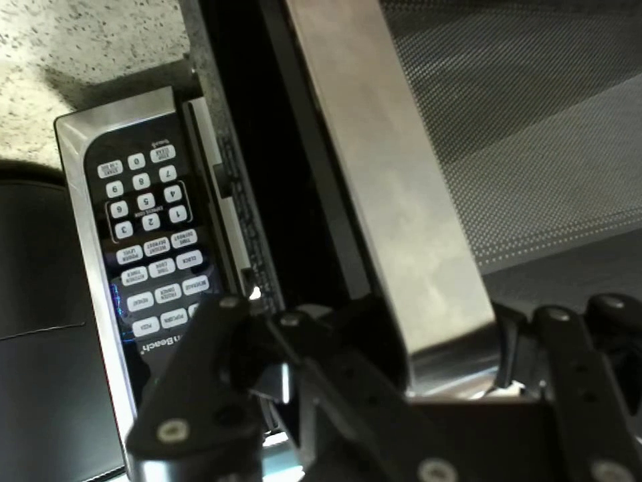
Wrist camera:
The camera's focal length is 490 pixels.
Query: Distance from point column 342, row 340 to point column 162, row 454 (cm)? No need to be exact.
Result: 5
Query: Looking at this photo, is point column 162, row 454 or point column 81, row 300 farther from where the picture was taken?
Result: point column 81, row 300
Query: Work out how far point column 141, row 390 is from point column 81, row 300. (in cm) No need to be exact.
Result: 18
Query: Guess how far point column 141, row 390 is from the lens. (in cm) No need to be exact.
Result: 31
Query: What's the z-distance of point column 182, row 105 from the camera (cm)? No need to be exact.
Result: 34
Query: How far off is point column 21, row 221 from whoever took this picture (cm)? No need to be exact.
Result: 43
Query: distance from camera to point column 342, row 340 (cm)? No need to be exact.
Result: 12
